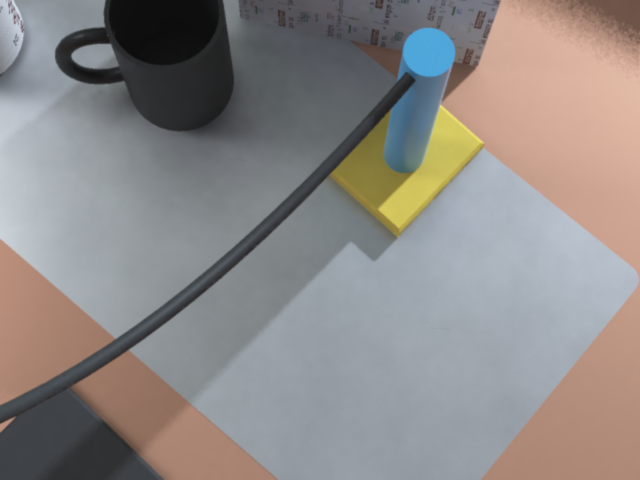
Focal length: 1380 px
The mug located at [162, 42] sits 91.3 cm from the camera.
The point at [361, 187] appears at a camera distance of 88.1 cm.
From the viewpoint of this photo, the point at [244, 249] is 69.5 cm away.
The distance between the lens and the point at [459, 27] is 85.9 cm.
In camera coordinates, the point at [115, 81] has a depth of 88.1 cm.
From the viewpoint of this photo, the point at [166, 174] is 89.7 cm away.
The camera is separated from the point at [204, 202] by 89.3 cm.
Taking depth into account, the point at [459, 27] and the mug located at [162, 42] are 19.8 cm apart.
